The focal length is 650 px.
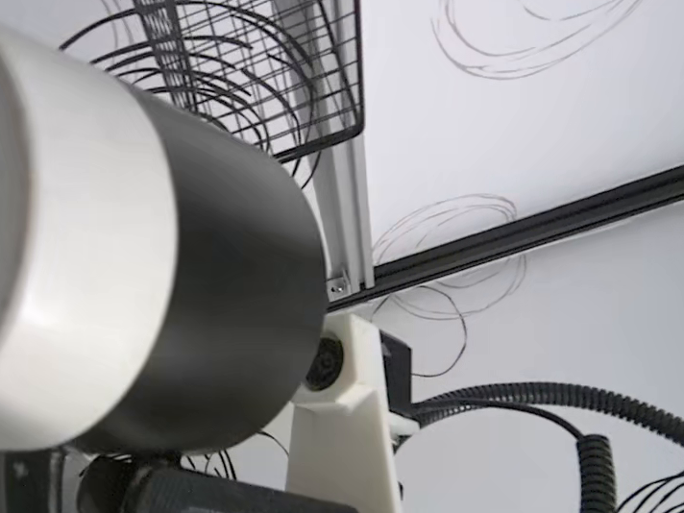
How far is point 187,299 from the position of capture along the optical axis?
0.374 feet

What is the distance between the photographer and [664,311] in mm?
875

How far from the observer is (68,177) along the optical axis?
0.088 metres

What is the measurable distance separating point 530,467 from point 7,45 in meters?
0.799

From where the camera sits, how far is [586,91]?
735mm

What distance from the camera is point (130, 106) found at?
107mm

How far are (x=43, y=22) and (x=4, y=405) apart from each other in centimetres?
44.1

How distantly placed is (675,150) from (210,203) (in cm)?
87.3

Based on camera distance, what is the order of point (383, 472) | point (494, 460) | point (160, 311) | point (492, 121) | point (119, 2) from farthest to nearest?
point (494, 460) → point (492, 121) → point (119, 2) → point (383, 472) → point (160, 311)

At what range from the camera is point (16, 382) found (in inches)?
3.39

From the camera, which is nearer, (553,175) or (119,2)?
(119,2)

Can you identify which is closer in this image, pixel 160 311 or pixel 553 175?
pixel 160 311

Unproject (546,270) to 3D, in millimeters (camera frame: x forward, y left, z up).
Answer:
(908, -241, -22)

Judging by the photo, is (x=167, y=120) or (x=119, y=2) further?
(x=119, y=2)

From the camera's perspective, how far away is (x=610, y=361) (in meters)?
0.850

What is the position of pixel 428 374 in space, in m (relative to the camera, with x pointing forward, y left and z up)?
(0.854, -0.099, -0.141)

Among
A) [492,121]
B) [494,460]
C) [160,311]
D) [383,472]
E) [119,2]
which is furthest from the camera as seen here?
[494,460]

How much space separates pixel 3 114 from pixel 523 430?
2.634 feet

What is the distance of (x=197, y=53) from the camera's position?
0.488 metres

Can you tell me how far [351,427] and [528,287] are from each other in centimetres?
69.4

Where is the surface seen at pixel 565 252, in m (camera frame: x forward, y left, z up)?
(0.919, -0.265, -0.001)

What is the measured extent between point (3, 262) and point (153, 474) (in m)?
0.088

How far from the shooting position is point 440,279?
911mm
